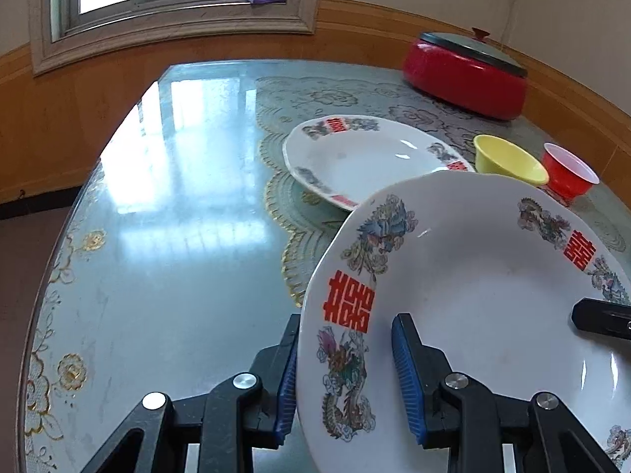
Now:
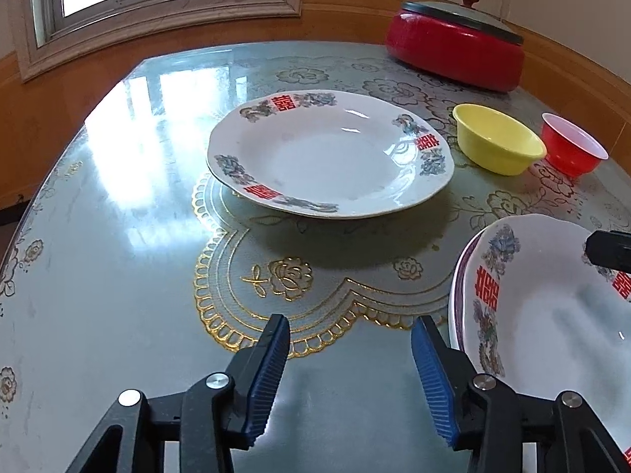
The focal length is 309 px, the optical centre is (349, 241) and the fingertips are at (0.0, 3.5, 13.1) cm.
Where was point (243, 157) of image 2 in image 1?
[315, 170]
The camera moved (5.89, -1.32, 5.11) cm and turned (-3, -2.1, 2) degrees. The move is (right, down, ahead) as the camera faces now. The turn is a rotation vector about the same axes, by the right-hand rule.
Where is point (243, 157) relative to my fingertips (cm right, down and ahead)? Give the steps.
Same point in image 1: (315, 170)
Lens distortion: too large to triangulate
Estimated depth ≈ 22.7 cm
Right of the camera ≈ -8.4 cm
Down from the camera ≈ -6.6 cm
From the fingertips = (right, down, depth) − fingertips = (-8.4, -6.6, 22.7) − (0.0, 3.5, 13.1) = (-8.4, -10.1, 9.6) cm
Is that point where the fingertips would close? no
